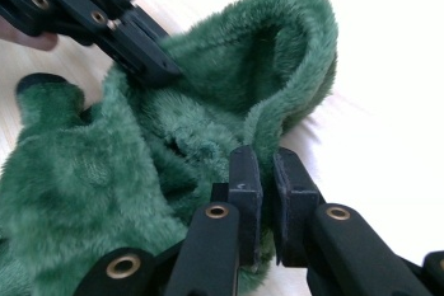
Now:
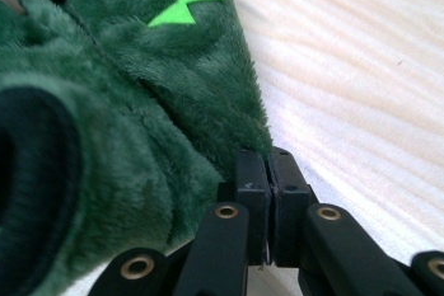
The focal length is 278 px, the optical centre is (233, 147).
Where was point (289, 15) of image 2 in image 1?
[410, 78]
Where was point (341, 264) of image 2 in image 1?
on the gripper
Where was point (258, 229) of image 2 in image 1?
on the gripper
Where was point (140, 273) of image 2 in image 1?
on the gripper
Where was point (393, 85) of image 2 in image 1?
out of view
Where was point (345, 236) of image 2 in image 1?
on the gripper
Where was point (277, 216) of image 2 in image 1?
on the gripper
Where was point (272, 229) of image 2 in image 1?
on the gripper
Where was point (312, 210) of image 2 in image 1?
on the gripper
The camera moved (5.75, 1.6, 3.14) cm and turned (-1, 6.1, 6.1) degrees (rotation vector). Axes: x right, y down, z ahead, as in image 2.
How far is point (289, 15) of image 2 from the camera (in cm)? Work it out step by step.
Same point in image 1: (410, 78)
Lens distortion: small
Corrected for the turn = (410, 78) rotated by (1, -6.1, -6.1) degrees = (364, 61)
Shift in x = 364 - 289 = 75 px
Pixels from centre = 364 - 233 = 131 px
Depth = (focal length * move right - pixels from centre * move ahead) / shift = (278 * 5.75 - 131 * 3.14) / 75 = (1598.5 - 411.34) / 75 = 1187.16 / 75 = 15.8 cm
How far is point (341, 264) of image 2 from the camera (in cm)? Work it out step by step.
Same point in image 1: it moves with the camera, so can't triangulate
Depth ≈ 5.1 cm
